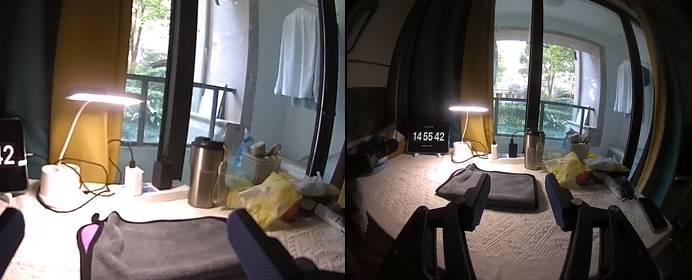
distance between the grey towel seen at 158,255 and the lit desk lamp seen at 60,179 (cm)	27.4
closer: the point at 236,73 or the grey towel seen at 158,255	grey towel seen at 158,255
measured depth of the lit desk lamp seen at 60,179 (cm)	49.8
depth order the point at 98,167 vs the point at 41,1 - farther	point at 98,167
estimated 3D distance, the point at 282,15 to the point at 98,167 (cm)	255.6
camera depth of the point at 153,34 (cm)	233.3
